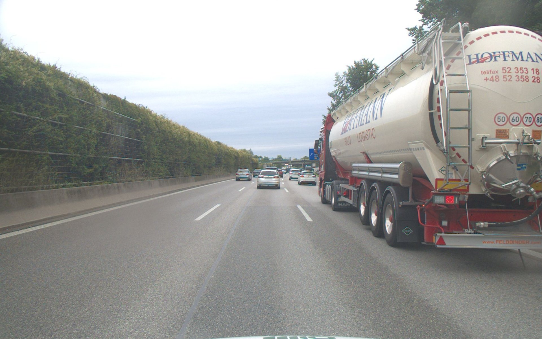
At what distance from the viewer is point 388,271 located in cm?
704

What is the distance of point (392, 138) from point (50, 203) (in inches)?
391

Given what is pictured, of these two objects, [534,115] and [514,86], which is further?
[534,115]

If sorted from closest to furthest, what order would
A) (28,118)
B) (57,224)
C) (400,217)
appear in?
(400,217) → (57,224) → (28,118)

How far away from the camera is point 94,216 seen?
14.0 m

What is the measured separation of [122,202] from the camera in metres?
19.3

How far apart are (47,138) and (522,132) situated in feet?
44.4

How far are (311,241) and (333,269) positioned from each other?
102 inches

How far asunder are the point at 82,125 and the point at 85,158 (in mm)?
1225

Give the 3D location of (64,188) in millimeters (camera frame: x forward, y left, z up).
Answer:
(15186, 7037, -705)

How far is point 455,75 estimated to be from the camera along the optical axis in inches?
251

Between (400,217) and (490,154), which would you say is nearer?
(490,154)

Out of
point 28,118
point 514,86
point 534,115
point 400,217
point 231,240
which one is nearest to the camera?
point 514,86

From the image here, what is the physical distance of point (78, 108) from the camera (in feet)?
55.3

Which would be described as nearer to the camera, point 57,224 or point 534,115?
point 534,115

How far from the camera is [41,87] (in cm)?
1366

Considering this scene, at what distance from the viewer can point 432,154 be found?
770 cm

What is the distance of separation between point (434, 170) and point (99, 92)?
1547 centimetres

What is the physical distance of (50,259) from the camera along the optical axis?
745cm

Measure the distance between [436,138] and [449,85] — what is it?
3.01 feet

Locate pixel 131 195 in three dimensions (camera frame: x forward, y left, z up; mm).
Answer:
(20946, 6623, -1244)

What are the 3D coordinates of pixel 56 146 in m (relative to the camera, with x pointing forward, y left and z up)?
(15.08, 7.24, 0.64)

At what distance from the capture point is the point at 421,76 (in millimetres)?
7932
